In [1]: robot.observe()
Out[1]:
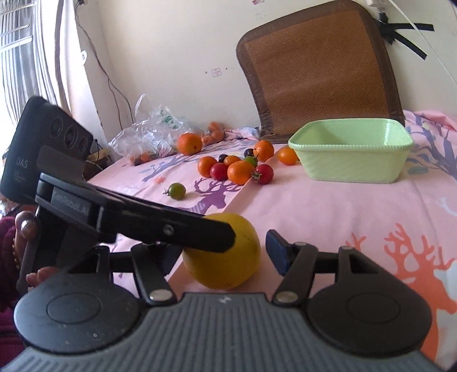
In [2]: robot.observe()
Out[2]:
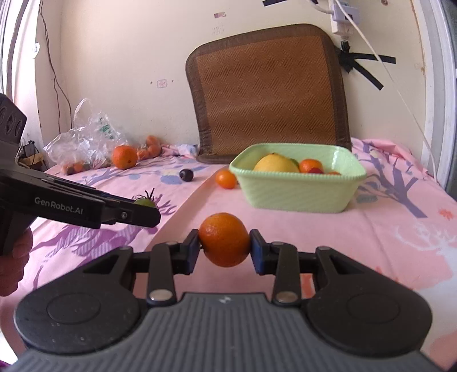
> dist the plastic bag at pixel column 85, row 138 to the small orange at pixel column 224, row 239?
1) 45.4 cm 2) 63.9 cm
2
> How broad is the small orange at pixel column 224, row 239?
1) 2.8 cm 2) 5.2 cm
1
